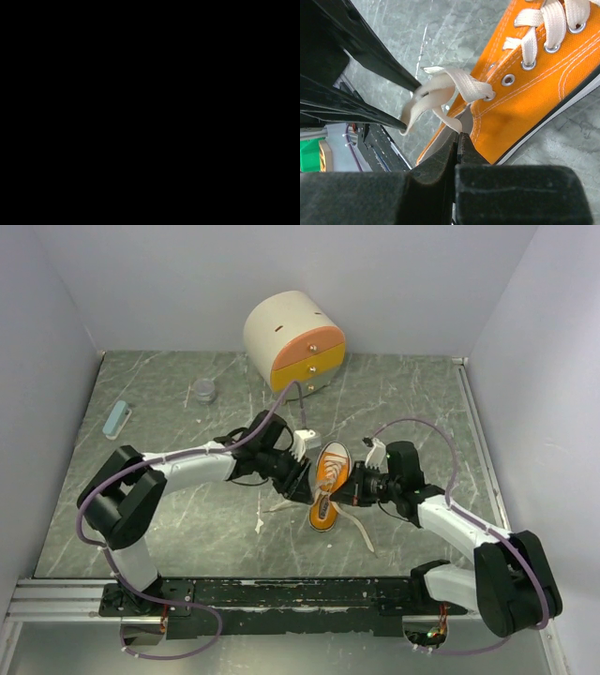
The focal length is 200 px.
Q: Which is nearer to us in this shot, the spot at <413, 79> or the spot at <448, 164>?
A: Depth-wise, of the spot at <413, 79> and the spot at <448, 164>, the nearer is the spot at <448, 164>.
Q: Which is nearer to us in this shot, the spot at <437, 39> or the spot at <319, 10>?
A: Depth-wise, of the spot at <437, 39> and the spot at <319, 10>, the nearer is the spot at <319, 10>.
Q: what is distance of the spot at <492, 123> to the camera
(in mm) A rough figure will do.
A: The distance between the camera and the spot at <492, 123> comes out to 152 mm.
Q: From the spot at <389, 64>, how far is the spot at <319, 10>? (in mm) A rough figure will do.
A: The spot at <389, 64> and the spot at <319, 10> are 50 mm apart.
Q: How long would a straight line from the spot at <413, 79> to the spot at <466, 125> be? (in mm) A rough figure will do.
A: The spot at <413, 79> and the spot at <466, 125> are 58 mm apart.
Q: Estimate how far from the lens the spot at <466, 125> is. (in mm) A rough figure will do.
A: In this image, the depth of the spot at <466, 125> is roughly 155 mm.
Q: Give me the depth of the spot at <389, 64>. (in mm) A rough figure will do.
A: The spot at <389, 64> has a depth from the camera of 157 mm.
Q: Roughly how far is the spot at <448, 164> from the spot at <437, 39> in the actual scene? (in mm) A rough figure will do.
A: A straight line from the spot at <448, 164> to the spot at <437, 39> would be 214 mm long.
